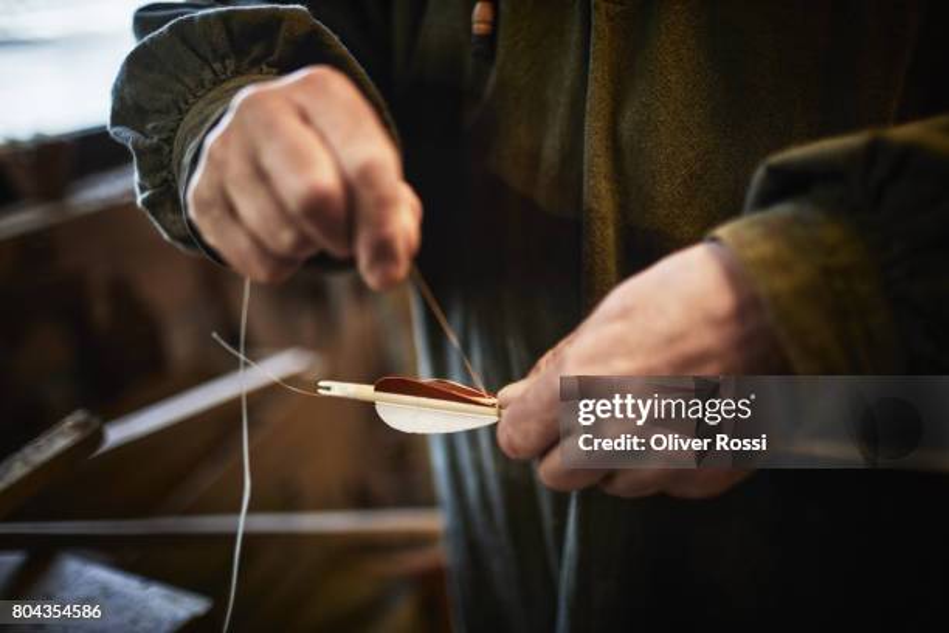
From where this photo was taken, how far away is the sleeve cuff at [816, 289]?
About 32.1 cm from the camera.
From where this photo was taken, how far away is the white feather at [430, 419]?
About 41.1 cm from the camera.
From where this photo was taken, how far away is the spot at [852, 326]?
About 32.3 cm from the camera.
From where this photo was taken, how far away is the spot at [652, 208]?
About 41.2 cm from the camera.
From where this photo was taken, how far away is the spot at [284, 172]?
About 32.4 cm from the camera.
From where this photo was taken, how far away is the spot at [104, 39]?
About 53.9 cm from the camera.
